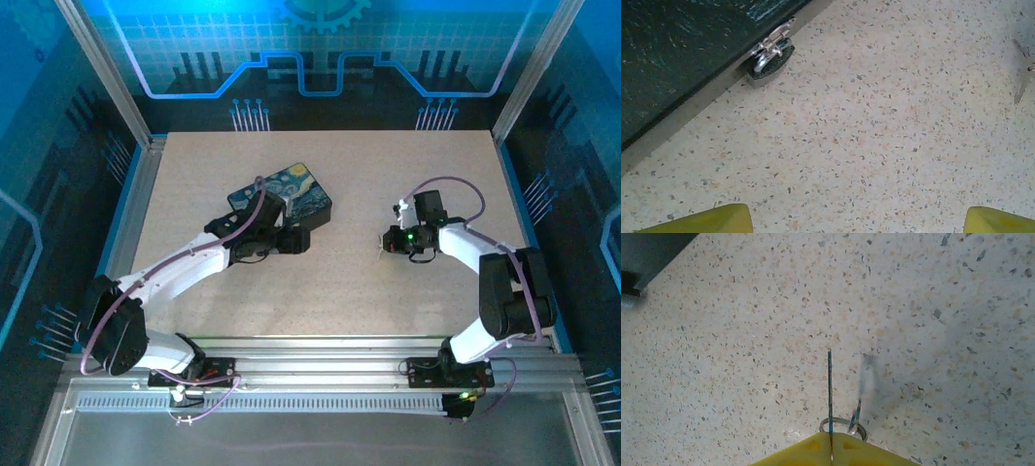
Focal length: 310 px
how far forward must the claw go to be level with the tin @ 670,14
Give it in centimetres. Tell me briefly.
5cm along the approach axis.
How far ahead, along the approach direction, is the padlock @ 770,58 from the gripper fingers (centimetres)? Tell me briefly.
About 9cm along the axis.
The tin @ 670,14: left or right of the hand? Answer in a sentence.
It's left for the tin @ 670,14.
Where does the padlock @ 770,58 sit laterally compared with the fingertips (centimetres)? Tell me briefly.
Estimate: 5cm left.
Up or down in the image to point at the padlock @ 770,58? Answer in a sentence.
Head up to aim at the padlock @ 770,58.
